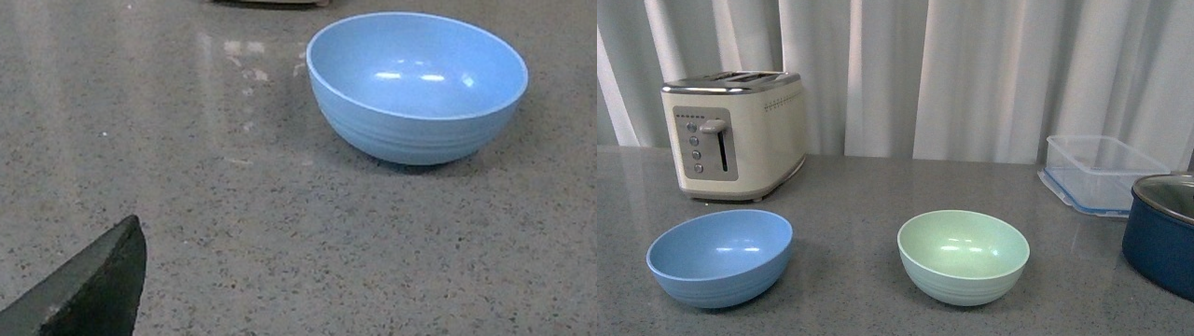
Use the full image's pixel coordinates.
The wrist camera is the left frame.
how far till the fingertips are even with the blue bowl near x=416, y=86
About 30.2 centimeters along the axis.
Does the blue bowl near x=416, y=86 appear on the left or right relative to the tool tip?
Right, I think.
